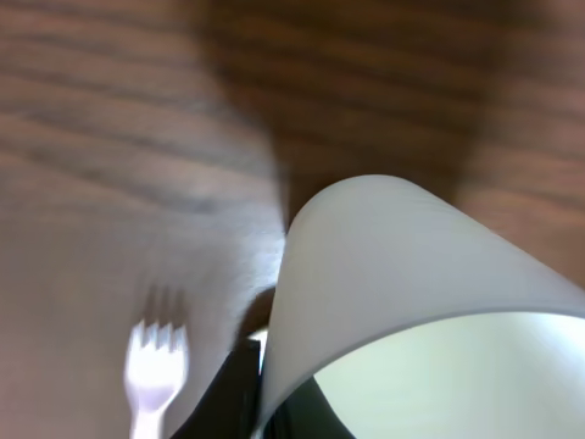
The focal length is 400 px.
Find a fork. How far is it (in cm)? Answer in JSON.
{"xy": [156, 353], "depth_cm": 17.5}
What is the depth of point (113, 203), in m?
0.14
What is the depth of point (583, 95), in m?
0.12
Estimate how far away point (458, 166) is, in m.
0.13
